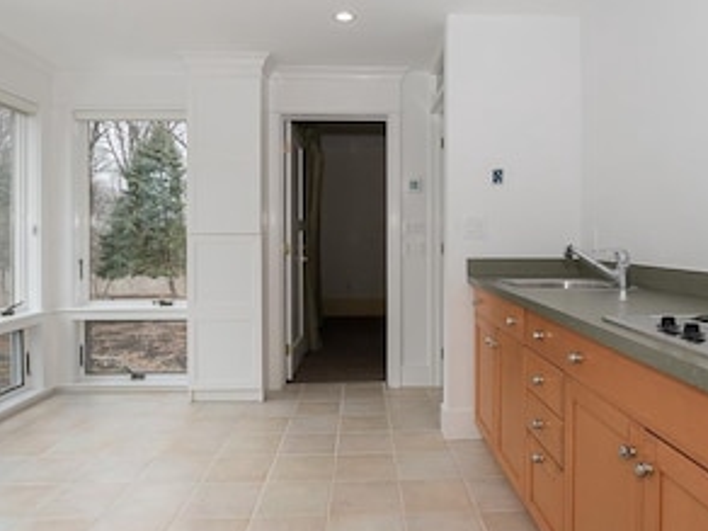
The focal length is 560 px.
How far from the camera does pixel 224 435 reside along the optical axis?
3.31 m

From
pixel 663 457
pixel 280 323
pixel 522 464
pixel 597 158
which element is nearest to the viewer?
pixel 663 457

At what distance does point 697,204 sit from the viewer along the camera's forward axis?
6.47ft

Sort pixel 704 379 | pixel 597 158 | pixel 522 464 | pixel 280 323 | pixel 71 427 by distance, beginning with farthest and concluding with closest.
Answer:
pixel 280 323, pixel 71 427, pixel 597 158, pixel 522 464, pixel 704 379

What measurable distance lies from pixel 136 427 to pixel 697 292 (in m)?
3.08

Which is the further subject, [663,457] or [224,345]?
[224,345]

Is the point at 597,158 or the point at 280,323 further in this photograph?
the point at 280,323

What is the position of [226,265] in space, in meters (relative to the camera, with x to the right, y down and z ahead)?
(-0.85, -0.01, 3.90)

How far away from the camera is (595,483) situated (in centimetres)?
147

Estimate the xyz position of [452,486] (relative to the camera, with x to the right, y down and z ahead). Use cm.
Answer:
(46, 99, 255)

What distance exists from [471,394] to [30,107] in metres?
3.46

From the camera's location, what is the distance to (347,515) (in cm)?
232

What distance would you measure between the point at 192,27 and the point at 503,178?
2.02 metres

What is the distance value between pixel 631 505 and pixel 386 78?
3.42 m

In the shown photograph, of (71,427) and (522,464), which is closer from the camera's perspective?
(522,464)

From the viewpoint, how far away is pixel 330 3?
2.87 metres

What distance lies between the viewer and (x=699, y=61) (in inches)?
75.9

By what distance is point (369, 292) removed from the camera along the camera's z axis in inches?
304

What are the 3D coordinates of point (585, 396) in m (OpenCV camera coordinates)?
(0.65, 0.36, 1.53)

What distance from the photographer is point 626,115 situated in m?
2.48

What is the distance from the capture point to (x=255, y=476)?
2727 millimetres

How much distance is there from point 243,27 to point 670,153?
2414 mm

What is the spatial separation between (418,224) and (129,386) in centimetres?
244
